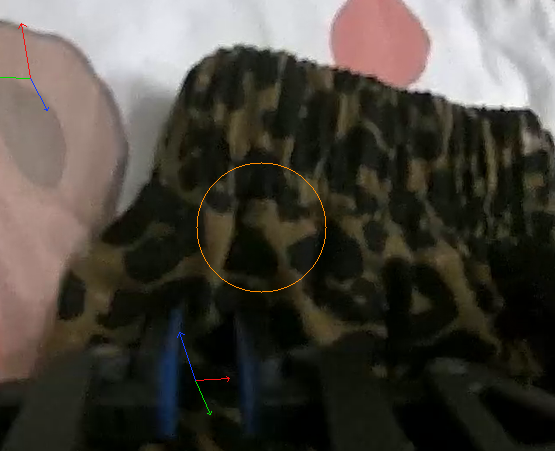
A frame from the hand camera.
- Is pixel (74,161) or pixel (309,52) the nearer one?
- Pixel (74,161)
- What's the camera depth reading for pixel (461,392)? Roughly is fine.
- Roughly 4 inches
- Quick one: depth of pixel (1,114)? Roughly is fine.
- Roughly 6 inches
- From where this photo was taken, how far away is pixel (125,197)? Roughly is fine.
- Roughly 7 inches
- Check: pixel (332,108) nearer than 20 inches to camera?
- Yes
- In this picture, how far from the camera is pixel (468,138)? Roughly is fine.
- Roughly 8 inches
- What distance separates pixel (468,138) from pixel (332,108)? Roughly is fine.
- Roughly 2 inches
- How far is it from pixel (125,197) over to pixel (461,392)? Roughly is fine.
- Roughly 5 inches
